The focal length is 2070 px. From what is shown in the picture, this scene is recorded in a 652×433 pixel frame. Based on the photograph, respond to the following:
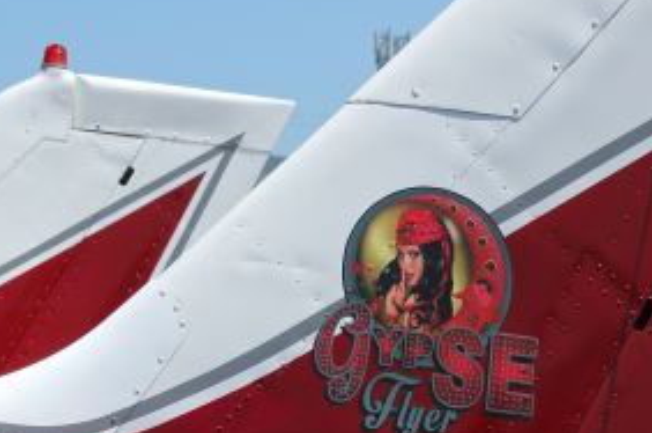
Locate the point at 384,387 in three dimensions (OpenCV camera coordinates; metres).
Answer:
(0.16, 0.45, 5.50)

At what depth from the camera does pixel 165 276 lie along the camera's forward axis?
548 centimetres

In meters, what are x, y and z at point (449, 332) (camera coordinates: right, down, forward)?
(0.33, 0.31, 5.51)

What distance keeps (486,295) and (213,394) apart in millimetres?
773

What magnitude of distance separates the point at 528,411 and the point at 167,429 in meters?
0.98

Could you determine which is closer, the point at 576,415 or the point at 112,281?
the point at 576,415

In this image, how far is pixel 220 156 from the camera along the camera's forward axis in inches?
386

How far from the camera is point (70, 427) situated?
5.33 meters

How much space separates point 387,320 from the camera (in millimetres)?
5465

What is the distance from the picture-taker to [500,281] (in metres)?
5.54

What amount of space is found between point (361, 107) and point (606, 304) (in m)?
0.86

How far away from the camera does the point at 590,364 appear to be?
221 inches

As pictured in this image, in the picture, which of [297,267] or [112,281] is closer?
[297,267]

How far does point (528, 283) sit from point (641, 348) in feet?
1.23

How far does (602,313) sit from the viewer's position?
5.63 m

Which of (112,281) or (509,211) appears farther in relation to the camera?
(112,281)

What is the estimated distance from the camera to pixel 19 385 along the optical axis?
17.8ft

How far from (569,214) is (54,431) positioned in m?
1.48

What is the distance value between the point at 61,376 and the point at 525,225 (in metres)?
1.29

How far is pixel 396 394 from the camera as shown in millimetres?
5518

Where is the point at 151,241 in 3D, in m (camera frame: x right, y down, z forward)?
(-0.81, 0.12, 9.68)
